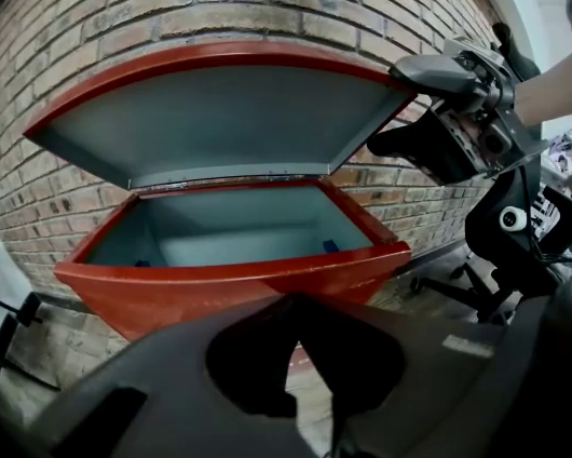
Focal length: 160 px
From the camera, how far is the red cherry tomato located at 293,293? Red cherry tomato not visible.
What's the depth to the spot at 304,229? 0.326 m.
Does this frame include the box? Yes.
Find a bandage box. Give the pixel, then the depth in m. Not in frame.
